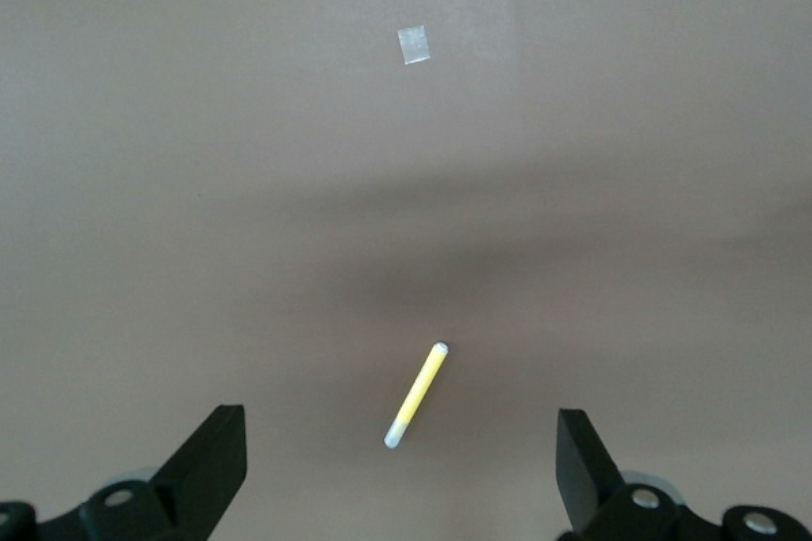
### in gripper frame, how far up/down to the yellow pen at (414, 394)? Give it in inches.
6.1 down

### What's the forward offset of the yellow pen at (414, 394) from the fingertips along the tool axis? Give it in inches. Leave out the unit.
14.9

